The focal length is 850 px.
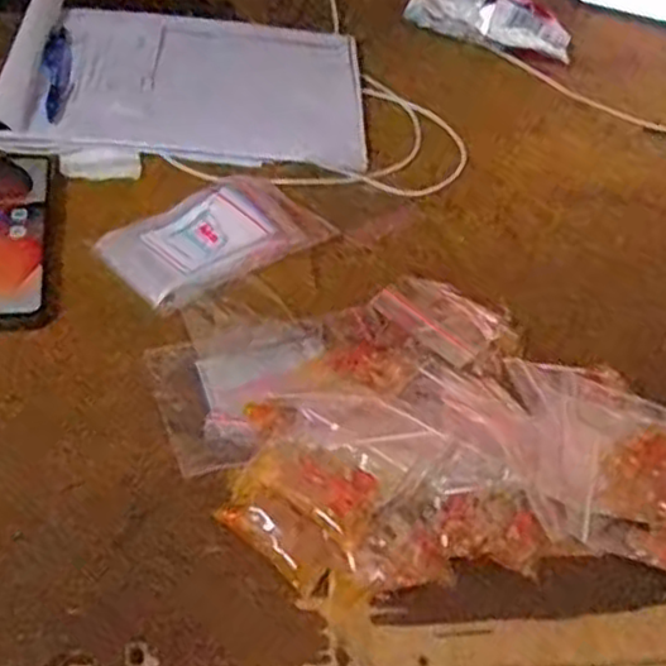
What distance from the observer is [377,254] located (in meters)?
0.617

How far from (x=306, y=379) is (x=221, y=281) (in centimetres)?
10.0

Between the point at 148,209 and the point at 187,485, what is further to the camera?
the point at 148,209

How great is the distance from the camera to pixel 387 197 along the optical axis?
66.7 cm

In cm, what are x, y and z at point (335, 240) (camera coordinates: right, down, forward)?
(0.1, -6.7, 61.6)

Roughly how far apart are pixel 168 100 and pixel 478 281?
0.312 meters

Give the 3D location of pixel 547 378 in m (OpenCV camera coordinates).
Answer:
(0.129, 0.027, 0.525)

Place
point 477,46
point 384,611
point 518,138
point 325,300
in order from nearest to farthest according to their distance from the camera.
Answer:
point 384,611 → point 325,300 → point 518,138 → point 477,46

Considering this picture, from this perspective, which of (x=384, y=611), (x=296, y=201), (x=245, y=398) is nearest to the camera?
(x=384, y=611)

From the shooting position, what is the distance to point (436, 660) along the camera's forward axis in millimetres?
425

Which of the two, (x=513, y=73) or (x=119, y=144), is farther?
(x=513, y=73)

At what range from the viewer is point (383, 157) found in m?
0.706

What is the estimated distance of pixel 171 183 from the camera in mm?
628

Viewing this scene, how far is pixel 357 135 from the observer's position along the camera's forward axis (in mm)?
718

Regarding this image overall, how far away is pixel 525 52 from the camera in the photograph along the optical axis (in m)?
0.838

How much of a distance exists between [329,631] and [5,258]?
12.43 inches

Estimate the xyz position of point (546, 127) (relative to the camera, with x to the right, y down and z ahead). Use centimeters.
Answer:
(18.8, -18.2, 76.6)

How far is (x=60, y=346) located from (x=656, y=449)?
36.0cm

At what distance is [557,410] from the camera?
50.6 centimetres

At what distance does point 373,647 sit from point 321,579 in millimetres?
41

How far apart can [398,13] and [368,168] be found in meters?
0.257

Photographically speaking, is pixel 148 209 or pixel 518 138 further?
pixel 518 138

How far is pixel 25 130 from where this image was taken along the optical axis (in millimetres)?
644
